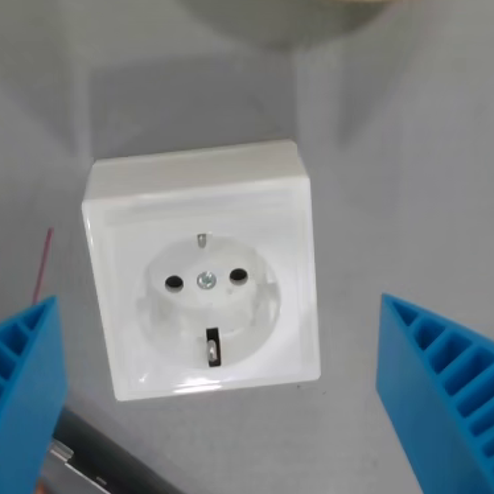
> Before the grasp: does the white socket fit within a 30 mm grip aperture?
No
